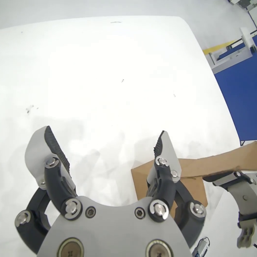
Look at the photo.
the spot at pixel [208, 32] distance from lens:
2.551 m.
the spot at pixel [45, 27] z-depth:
0.174 m.
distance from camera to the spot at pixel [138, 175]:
0.211 m.
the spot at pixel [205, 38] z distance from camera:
2.380 m.
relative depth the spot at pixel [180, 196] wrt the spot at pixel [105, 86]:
-0.139 m.
